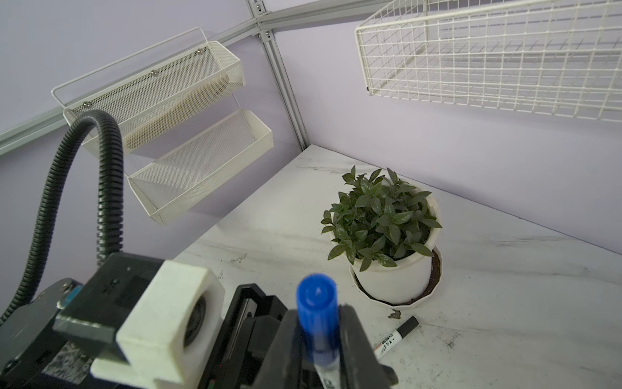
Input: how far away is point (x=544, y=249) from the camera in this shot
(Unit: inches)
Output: 16.3
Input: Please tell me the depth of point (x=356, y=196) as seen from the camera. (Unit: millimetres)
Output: 375
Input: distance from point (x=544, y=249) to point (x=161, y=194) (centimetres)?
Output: 79.2
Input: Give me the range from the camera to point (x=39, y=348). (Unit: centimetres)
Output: 13.7
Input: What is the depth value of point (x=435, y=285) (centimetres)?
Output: 42.3
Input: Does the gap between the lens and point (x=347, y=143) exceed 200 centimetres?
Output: No.
